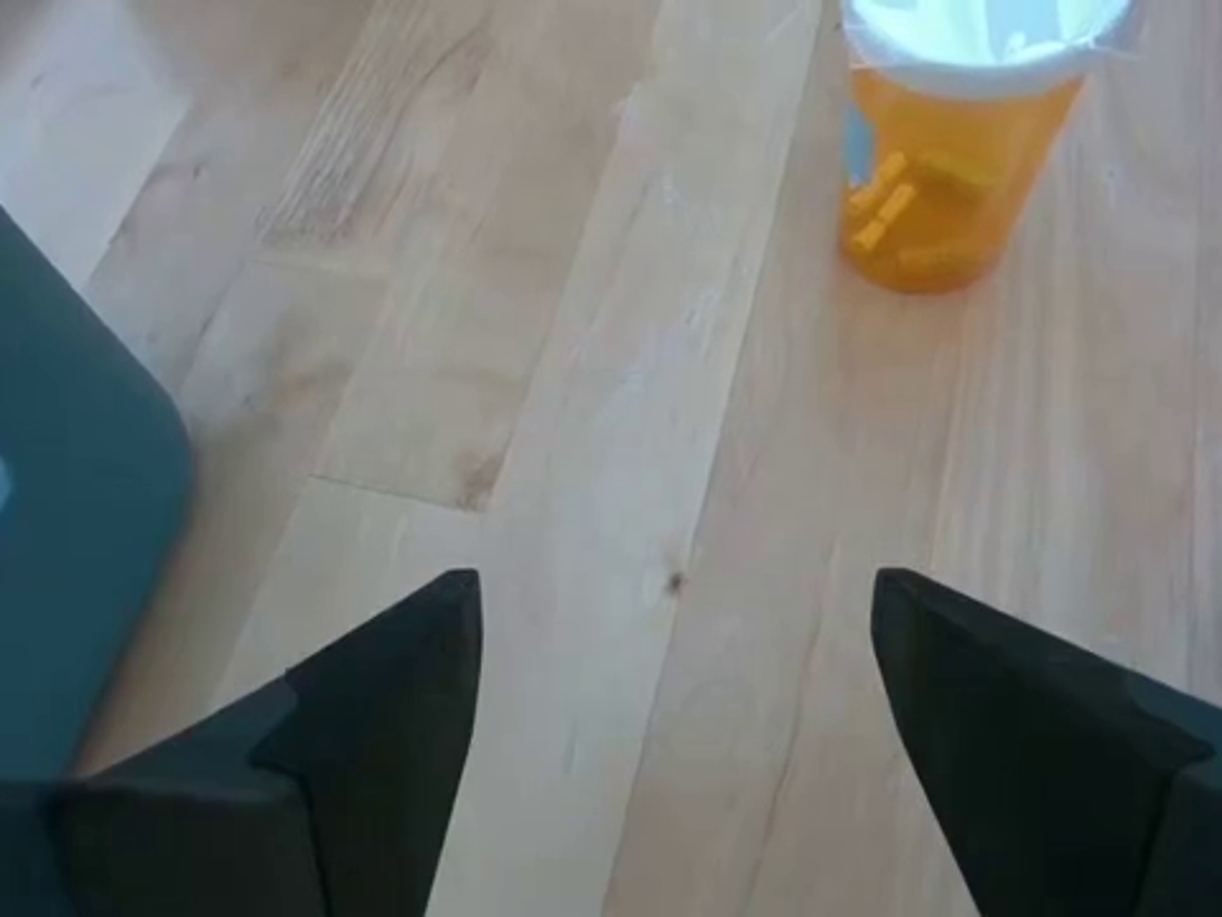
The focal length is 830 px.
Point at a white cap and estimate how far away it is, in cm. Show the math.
Pixel: (966, 49)
Endpoints: (854, 49), (1103, 49)
Apparent span = 1103 − 854 = 249 px
True span ≈ 3.8 cm
Distance from the camera = focal length × true span ÷ apparent span = 830 × 3.8 ÷ 249 = 12.7 cm
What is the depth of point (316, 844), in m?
0.061
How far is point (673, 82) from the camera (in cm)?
22.6
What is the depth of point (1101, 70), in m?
0.203
